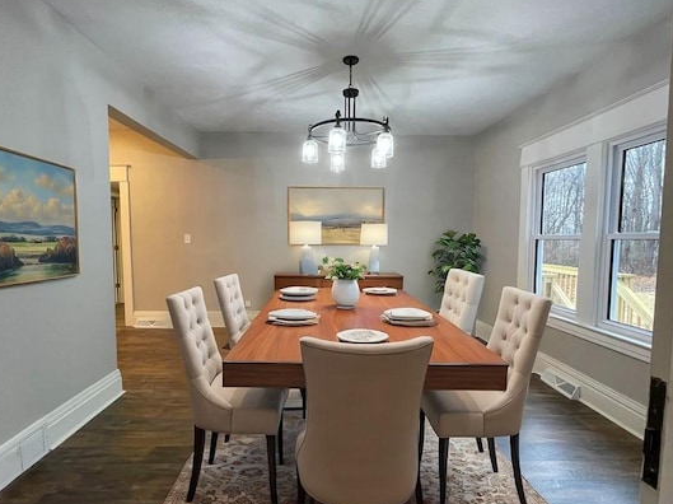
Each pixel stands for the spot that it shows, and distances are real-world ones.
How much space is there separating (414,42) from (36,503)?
10.8ft

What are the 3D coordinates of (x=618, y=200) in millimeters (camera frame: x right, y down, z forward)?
(2019, -366, 2788)

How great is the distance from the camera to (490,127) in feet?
15.1

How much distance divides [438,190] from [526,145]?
4.65 ft

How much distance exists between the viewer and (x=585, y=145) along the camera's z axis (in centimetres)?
295

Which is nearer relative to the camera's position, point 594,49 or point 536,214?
point 594,49

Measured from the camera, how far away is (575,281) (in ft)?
10.7

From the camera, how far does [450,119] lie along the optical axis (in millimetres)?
4281

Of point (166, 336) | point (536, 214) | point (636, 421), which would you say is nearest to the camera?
point (636, 421)

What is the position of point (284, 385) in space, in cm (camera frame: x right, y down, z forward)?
(-20, 50, 143)

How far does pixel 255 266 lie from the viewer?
5.01 metres

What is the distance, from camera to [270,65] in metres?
2.86

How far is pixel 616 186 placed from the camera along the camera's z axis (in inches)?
110

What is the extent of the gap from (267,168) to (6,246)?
3314 mm

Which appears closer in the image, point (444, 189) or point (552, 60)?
point (552, 60)

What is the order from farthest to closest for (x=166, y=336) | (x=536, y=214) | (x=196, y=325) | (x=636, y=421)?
(x=166, y=336) > (x=536, y=214) > (x=636, y=421) > (x=196, y=325)

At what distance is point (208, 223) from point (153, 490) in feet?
11.7

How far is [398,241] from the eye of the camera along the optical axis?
5.11 metres

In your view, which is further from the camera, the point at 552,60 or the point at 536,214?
the point at 536,214

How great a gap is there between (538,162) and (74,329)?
13.0 ft

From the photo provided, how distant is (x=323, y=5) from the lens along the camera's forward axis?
2.14m

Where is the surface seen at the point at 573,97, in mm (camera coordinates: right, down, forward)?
(1882, -1229, 3106)

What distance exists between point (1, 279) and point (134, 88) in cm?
192
